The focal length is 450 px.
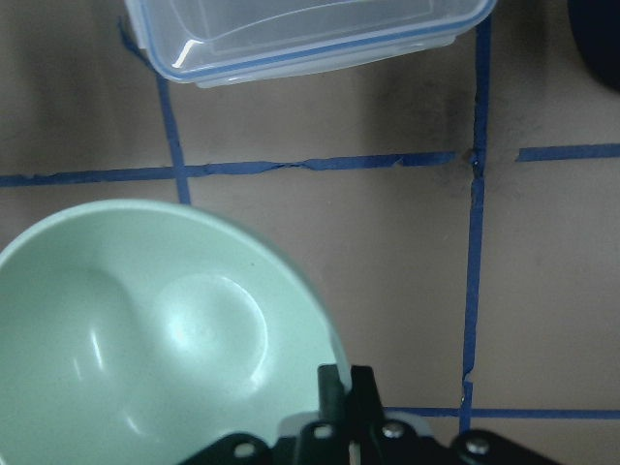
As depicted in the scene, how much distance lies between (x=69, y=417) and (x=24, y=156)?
0.926 feet

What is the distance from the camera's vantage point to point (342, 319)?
0.40 m

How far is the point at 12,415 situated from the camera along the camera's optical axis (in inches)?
6.48

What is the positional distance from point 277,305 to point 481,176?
21.8 cm

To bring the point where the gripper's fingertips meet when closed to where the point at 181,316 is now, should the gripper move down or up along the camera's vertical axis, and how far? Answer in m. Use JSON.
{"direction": "up", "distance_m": 0.019}

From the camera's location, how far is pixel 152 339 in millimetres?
211

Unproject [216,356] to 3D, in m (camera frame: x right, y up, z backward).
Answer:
(-0.047, -0.060, -0.211)

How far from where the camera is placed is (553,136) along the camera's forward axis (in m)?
0.33

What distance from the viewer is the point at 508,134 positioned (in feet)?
1.09

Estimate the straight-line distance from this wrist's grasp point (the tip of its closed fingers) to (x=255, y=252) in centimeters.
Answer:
6.5

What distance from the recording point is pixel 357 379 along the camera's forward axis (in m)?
0.15

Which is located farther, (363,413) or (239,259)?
(239,259)

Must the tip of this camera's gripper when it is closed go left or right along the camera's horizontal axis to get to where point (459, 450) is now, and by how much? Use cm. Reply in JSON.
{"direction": "right", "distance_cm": 2.3}

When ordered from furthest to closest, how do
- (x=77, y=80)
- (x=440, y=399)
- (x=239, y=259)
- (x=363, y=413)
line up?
(x=440, y=399) → (x=77, y=80) → (x=239, y=259) → (x=363, y=413)

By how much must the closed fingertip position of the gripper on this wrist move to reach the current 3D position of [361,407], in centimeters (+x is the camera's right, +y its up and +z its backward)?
(0.2, 0.9, 3.1)

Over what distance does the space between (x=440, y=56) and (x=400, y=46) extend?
0.260 feet

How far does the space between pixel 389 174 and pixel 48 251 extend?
25.2cm

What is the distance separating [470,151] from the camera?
338 millimetres

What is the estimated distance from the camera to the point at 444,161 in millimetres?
342

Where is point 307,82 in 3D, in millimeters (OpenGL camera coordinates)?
(-6, 110, -334)

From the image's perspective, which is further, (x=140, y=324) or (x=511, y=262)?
(x=511, y=262)

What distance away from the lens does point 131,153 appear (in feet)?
1.21

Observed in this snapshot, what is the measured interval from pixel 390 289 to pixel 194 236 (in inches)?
9.23

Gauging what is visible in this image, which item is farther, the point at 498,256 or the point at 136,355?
the point at 498,256

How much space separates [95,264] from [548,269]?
332 millimetres

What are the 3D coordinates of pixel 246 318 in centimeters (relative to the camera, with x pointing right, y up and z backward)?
(-3.2, -4.2, -21.0)

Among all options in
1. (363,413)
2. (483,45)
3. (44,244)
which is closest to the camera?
(363,413)
